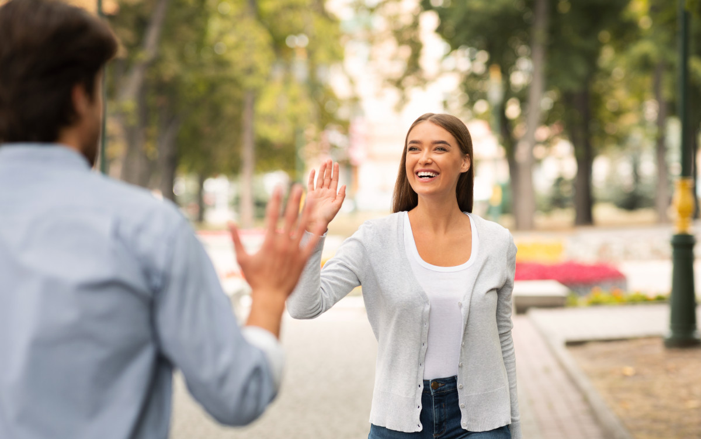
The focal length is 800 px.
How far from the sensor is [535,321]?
11.1m

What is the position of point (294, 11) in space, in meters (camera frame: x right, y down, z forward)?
(-1.96, -7.30, 28.23)

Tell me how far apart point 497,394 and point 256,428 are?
3.75 m

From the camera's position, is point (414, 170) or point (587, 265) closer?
point (414, 170)

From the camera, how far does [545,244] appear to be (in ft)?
63.6

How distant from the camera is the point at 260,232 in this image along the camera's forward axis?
2539 cm

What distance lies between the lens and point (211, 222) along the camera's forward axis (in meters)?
53.9

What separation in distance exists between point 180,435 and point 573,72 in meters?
25.1

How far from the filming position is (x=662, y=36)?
27.1 meters

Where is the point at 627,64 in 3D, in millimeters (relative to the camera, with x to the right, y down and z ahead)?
(9715, -5458, 28250)

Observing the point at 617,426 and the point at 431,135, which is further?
the point at 617,426

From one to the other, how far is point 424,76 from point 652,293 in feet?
68.7

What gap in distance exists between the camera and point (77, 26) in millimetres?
1534

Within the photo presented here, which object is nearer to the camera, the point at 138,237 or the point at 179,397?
the point at 138,237

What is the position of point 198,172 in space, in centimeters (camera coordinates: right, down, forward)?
(-834, -256, 4409)

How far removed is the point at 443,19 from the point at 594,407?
25030 millimetres

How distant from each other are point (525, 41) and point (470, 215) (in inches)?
1118

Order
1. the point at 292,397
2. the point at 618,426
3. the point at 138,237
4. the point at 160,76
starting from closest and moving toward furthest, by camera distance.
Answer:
1. the point at 138,237
2. the point at 618,426
3. the point at 292,397
4. the point at 160,76

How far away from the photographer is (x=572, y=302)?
1279 cm

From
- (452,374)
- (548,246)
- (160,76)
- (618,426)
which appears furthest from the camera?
(160,76)

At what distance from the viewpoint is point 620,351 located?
29.0 feet

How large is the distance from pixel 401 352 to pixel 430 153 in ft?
2.64

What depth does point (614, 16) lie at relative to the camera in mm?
29594
